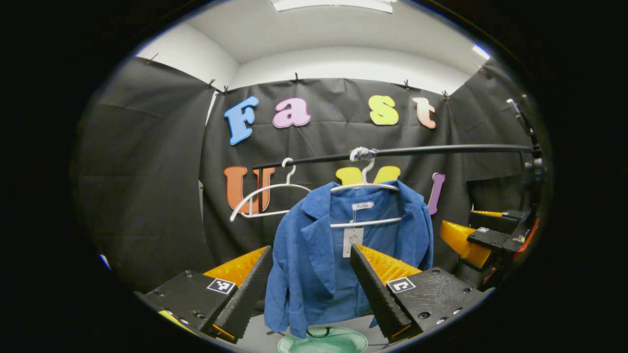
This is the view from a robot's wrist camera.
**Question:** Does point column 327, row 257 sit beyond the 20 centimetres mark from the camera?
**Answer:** yes

